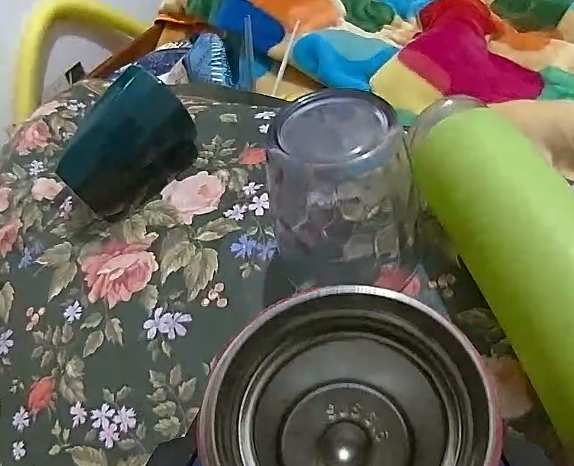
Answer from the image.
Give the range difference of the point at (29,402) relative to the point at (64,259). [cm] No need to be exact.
-6 cm.
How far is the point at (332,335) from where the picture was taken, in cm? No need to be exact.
9 cm.
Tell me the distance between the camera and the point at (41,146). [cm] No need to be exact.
48 cm.
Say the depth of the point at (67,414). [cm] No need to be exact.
21 cm.
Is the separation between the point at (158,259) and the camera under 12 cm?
No.
